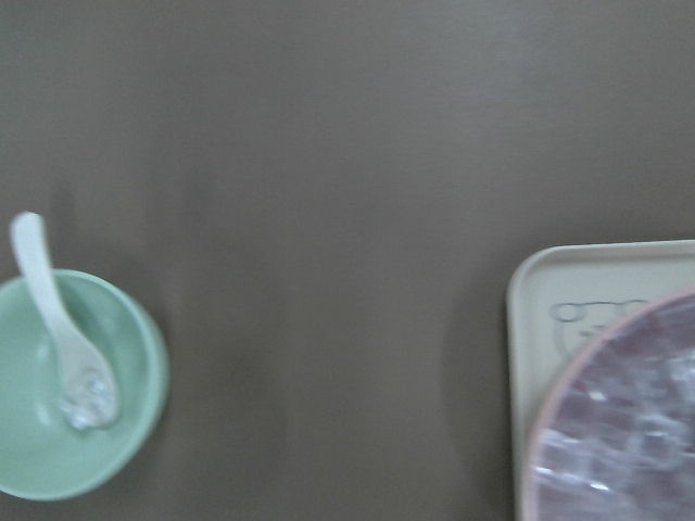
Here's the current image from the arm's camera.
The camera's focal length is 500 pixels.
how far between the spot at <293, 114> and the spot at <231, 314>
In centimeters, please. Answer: 14.7cm
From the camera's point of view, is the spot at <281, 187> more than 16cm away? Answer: Yes
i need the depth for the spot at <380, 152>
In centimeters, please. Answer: 34.4cm
